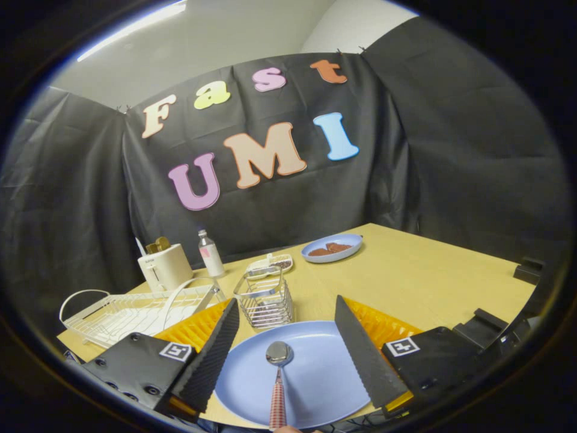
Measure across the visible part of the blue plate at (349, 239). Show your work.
Real size ≈ 19.2 cm
Edges: (302, 256), (362, 241)
Size in pixels = sqrt((362 - 302)^2 + (256 - 241)^2) = 62 px
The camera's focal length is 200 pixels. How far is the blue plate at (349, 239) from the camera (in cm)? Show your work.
Distance from the camera = focal length * real size / size in pixels = 200 * 19.2 / 62 = 61.9 cm
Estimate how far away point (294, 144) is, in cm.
91.5
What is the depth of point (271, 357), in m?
0.197
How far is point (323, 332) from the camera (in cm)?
23.9
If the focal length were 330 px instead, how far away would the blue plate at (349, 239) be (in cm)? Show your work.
Distance from the camera = focal length * real size / size in pixels = 330 * 19.2 / 62 = 102.2 cm
